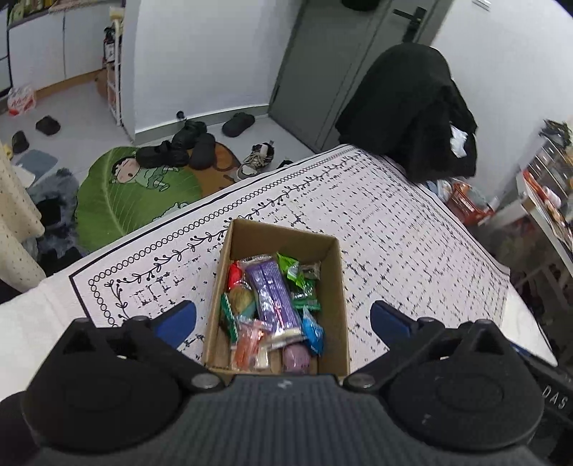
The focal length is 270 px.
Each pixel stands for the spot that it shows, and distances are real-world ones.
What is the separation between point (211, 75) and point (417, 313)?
4.596 feet

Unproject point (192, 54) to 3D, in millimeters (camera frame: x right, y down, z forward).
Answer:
(-440, -894, 1011)

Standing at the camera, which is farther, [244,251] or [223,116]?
[223,116]

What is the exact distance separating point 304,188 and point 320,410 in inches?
21.48

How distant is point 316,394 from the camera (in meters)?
0.055

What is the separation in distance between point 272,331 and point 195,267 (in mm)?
168

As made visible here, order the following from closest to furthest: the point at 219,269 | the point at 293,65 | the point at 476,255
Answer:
the point at 219,269 < the point at 476,255 < the point at 293,65

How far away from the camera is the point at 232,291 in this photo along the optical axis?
0.330m

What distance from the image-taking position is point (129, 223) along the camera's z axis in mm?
904

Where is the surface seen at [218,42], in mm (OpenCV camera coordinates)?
(-327, -983, 1044)

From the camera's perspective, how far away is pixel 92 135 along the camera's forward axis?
113.5cm

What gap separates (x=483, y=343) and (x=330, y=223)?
465 millimetres

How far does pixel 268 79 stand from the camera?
4.814 ft

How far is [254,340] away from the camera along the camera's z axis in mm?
298

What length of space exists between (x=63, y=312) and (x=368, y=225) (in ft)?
1.942

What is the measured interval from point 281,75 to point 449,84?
1.231 metres

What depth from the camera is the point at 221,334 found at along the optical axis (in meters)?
0.332

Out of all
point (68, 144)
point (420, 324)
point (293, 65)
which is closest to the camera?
point (420, 324)

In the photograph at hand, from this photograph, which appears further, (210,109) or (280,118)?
(280,118)

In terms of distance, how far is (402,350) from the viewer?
7.3cm

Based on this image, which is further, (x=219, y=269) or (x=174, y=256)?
(x=174, y=256)

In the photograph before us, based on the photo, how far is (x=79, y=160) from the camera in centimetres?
101.0

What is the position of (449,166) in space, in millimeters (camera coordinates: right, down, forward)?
(557, -241, 745)
